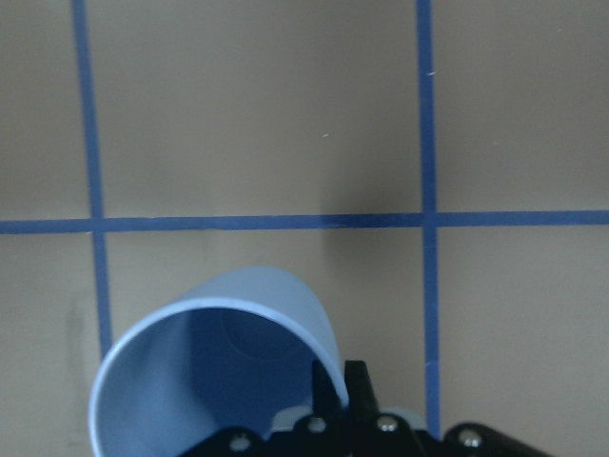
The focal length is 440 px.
Please tell me whether pixel (84, 177) or pixel (187, 307) is farther from the camera.
A) pixel (187, 307)
B) pixel (84, 177)
Answer: B) pixel (84, 177)
Please tell me whether pixel (142, 353) or pixel (100, 88) is farther from the camera.
A) pixel (100, 88)
B) pixel (142, 353)
Answer: A) pixel (100, 88)
Please tell me whether pixel (46, 389) or pixel (575, 85) is farther from the camera.
A) pixel (575, 85)
B) pixel (46, 389)
Answer: B) pixel (46, 389)
Could you estimate how far pixel (281, 441) is from the camera?
A) 5 cm
B) 11 cm
Answer: B) 11 cm
